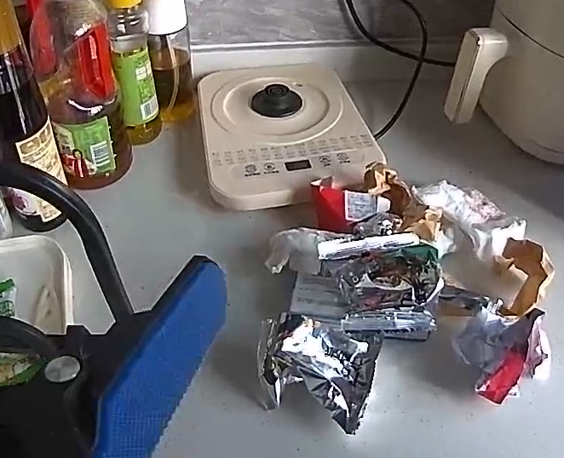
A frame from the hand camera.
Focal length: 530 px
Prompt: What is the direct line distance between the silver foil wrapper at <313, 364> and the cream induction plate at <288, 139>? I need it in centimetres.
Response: 25.5 cm

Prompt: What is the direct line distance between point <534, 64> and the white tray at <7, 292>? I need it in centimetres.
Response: 52.9 cm

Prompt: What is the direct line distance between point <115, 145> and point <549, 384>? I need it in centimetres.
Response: 42.4 cm

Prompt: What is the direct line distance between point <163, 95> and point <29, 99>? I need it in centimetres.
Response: 19.1 cm

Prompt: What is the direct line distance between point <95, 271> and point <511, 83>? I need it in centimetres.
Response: 45.9 cm

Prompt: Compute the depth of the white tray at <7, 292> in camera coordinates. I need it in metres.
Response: 0.372 m

